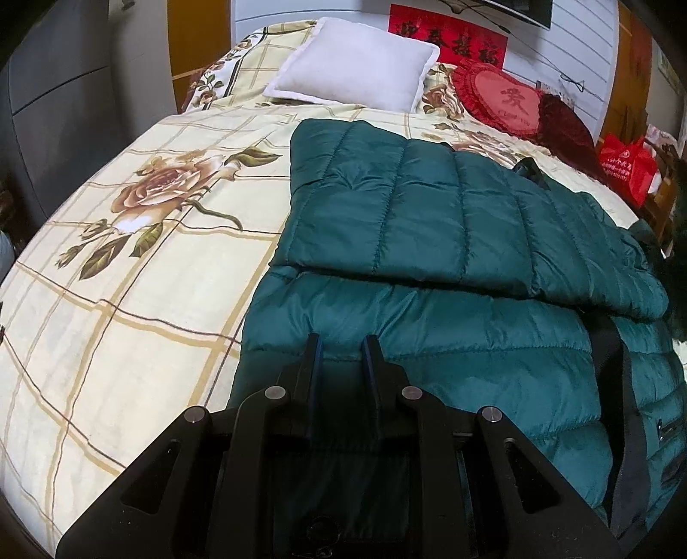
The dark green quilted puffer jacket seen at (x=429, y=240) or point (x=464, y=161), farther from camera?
point (x=464, y=161)
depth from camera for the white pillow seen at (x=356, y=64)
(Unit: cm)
51.1 cm
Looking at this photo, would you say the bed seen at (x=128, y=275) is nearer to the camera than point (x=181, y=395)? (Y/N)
N
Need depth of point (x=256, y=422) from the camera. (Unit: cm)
6.5 cm
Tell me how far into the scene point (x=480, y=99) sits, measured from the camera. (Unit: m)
0.701 m
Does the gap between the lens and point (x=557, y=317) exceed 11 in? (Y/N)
N
